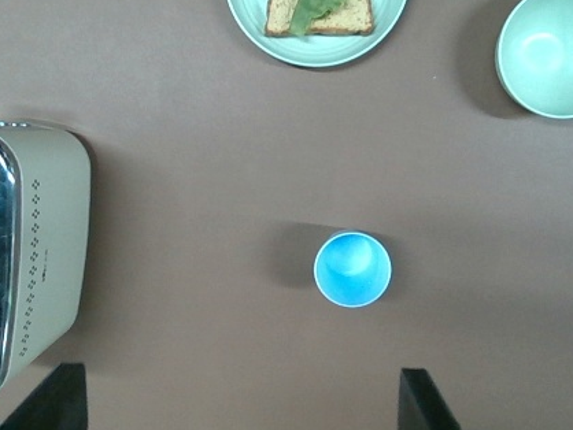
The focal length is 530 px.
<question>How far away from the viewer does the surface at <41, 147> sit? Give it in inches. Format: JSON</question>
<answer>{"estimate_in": 19.7}</answer>
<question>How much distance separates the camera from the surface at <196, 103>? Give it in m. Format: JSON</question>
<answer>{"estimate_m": 0.600}</answer>
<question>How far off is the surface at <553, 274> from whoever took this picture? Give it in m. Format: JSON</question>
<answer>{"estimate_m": 0.618}</answer>
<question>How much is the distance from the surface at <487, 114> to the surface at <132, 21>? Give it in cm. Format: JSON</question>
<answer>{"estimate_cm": 41.3}</answer>
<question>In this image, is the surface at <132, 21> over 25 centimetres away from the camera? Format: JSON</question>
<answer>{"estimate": true}</answer>
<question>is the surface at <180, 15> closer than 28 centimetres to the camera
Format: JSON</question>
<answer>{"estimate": false}</answer>
